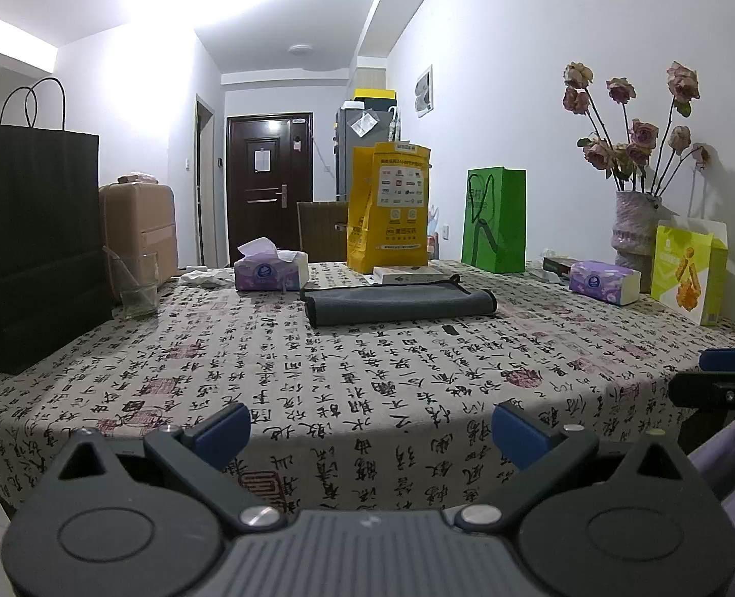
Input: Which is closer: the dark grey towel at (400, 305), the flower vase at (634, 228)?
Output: the dark grey towel
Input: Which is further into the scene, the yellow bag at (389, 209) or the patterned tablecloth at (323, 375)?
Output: the yellow bag
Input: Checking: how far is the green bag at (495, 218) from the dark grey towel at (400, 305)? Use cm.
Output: 49 cm
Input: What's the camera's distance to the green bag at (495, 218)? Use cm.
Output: 89 cm
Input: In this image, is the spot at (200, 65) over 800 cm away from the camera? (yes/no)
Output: no
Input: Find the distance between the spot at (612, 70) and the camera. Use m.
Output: 0.80 m
